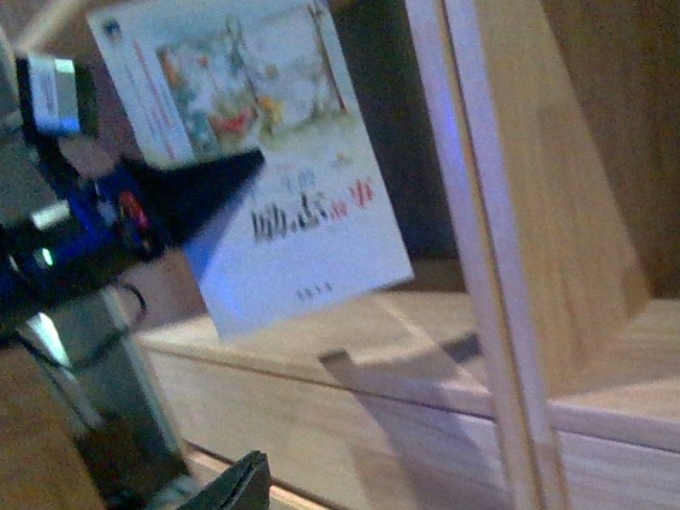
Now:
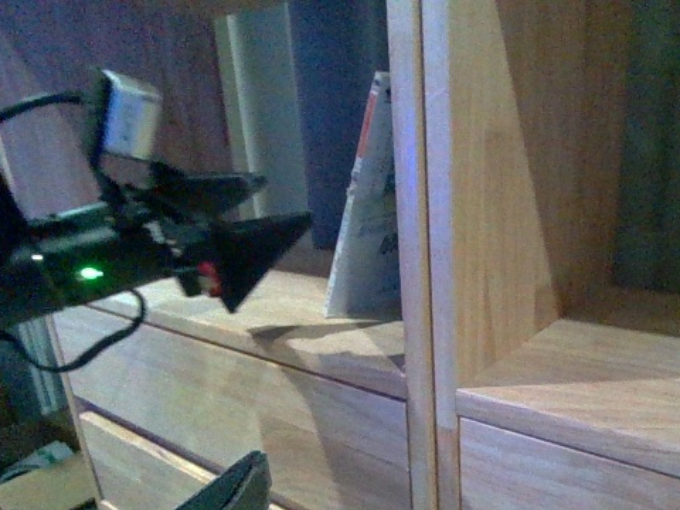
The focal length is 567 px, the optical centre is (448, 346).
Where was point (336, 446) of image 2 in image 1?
[430, 472]
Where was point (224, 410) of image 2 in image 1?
[315, 443]
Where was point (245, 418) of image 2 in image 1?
[336, 449]
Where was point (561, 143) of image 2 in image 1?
[626, 105]
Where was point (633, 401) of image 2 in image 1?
out of view
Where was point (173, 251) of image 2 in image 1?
moved
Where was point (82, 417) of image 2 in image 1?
[192, 458]
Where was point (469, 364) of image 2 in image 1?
[558, 371]
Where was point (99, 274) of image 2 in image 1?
moved
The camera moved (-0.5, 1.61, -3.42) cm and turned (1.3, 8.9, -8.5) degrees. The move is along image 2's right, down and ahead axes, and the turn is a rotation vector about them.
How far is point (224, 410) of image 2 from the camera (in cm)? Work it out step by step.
Match in image 1: (315, 443)
Lens distortion: small
Corrected for the turn = (315, 443) rotated by (-1.3, -8.9, 8.5) degrees = (202, 433)
Shift in y = 433 - 410 = 23 px
Pixels from centre = 433 - 346 = 87 px
Depth = (focal length · move down - pixels from centre · move ahead) / shift = (567 · 1.61 - 87 · (-3.42)) / 23 = (912.87 - (-297.54)) / 23 = 1210.41 / 23 = 52.6 cm
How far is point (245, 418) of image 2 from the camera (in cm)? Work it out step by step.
Match in image 1: (336, 449)
Lens distortion: small
Corrected for the turn = (336, 449) rotated by (-1.3, -8.9, 8.5) degrees = (224, 442)
Shift in y = 442 - 418 = 24 px
Pixels from centre = 442 - 346 = 96 px
Depth = (focal length · move down - pixels from centre · move ahead) / shift = (567 · 1.61 - 96 · (-3.42)) / 24 = (912.87 - (-328.32)) / 24 = 1241.19 / 24 = 51.7 cm
